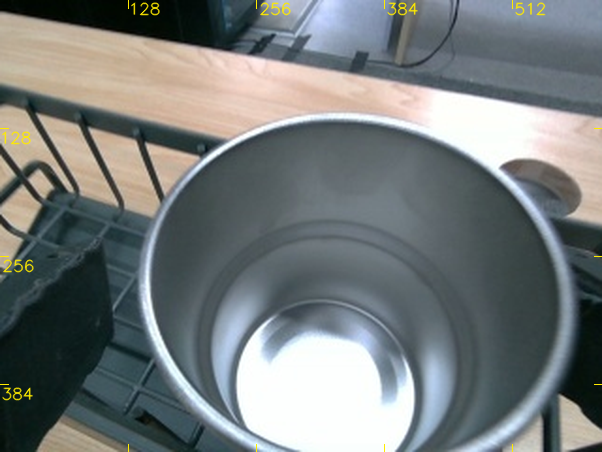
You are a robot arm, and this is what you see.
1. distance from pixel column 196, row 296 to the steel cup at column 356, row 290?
5 centimetres.
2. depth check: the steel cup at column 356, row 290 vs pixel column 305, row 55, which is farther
Pixel column 305, row 55.
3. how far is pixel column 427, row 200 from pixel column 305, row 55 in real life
155 centimetres.
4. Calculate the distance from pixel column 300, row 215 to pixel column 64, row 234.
13 centimetres.
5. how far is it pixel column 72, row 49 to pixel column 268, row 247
37 centimetres.
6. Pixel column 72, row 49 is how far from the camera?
37 centimetres.
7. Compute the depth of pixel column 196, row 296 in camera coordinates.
10 centimetres.
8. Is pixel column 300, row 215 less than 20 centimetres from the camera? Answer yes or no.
Yes.
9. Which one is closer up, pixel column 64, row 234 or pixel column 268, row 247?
Pixel column 268, row 247.
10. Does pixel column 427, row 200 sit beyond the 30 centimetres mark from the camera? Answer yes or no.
No.
